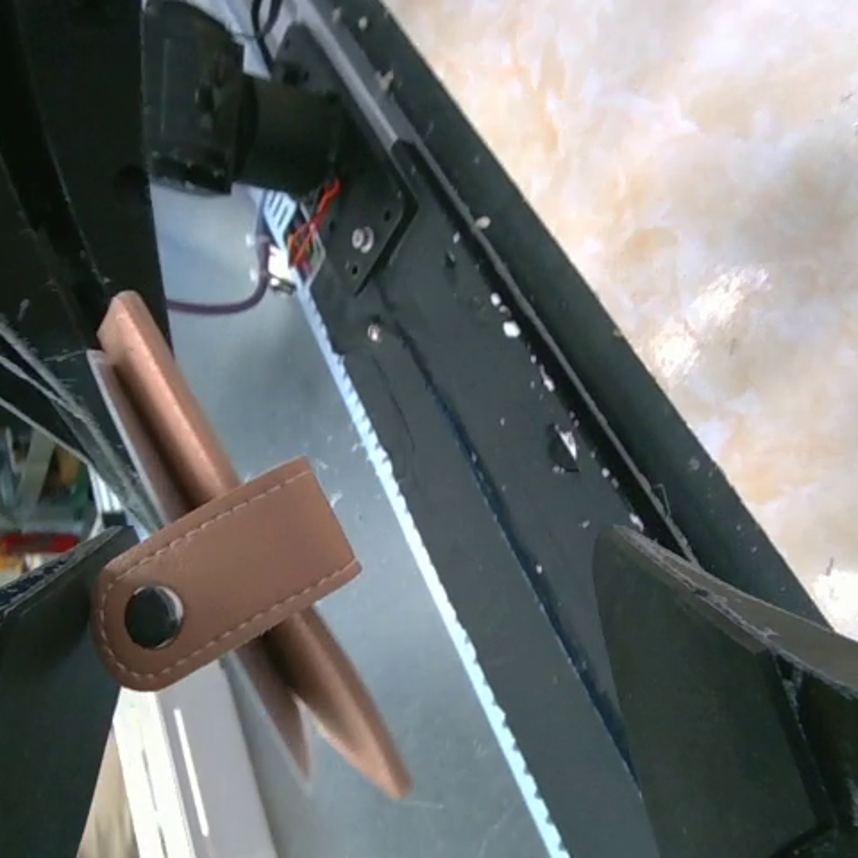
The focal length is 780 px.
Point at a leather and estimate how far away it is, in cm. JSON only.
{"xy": [247, 558], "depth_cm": 11.6}
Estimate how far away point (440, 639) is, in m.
0.396
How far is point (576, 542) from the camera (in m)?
0.331
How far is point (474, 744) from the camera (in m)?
0.375
